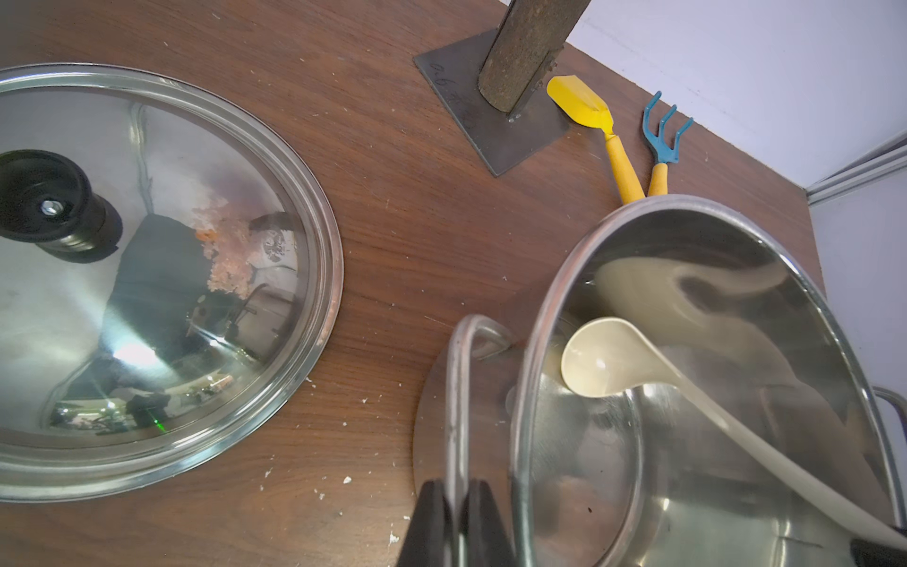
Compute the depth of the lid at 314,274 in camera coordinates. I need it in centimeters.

Depth: 26 cm.

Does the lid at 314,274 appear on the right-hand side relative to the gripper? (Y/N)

N

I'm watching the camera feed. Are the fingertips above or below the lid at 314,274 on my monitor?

In the 2D image, the fingertips are below the lid at 314,274.

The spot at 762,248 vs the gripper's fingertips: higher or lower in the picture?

In the picture, the spot at 762,248 appears higher than the gripper's fingertips.

